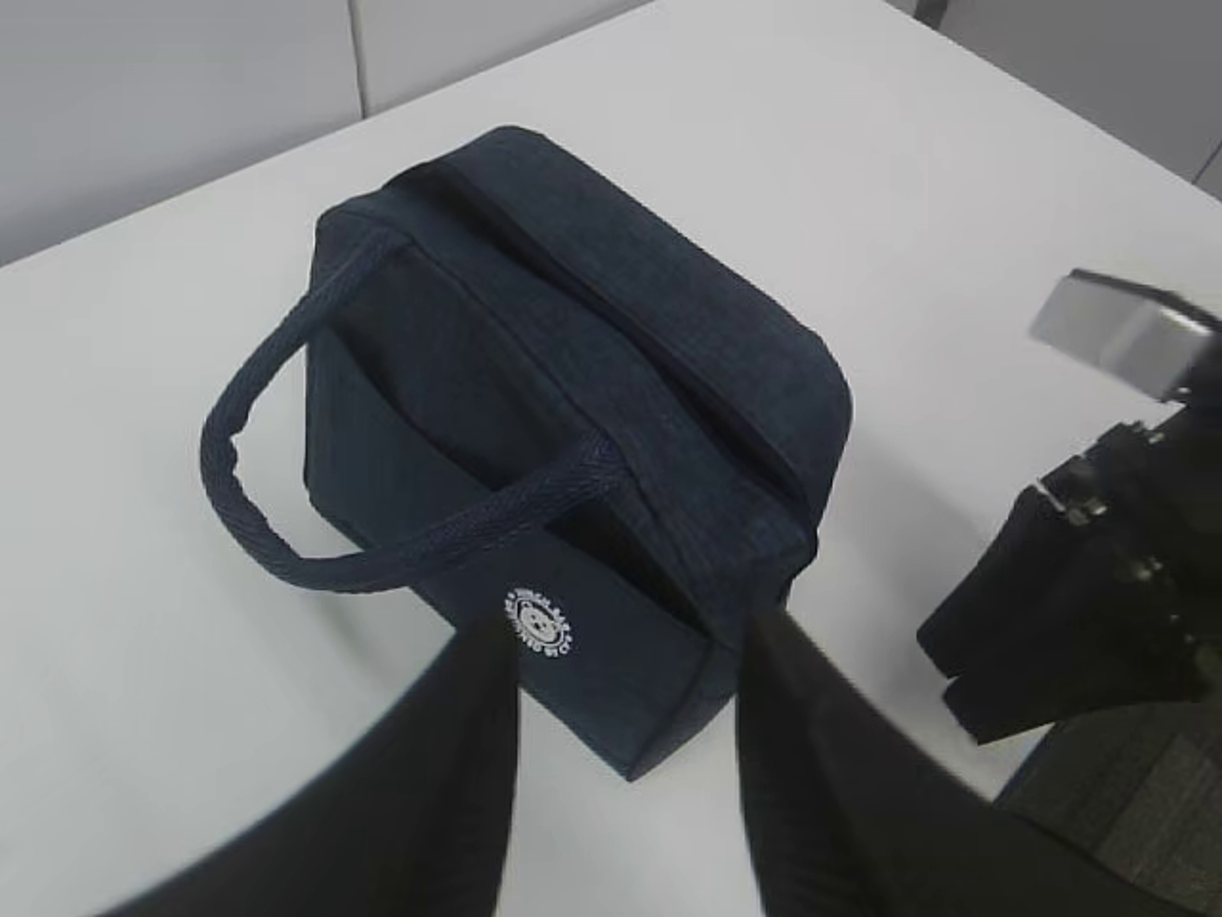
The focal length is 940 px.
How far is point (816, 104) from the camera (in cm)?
72.8
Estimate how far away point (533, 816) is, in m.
0.40
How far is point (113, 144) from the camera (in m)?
0.56
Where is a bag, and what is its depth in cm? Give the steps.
Position in the image: (575, 383)
Edges: (303, 296), (793, 578)
Size in the image = √((793 - 303)² + (578 - 296)²) = 565 px
Actual size ≈ 19.5 cm
Distance from the camera = focal length · actual size / size in the image = 940 · 19.5 / 565 = 32.4 cm
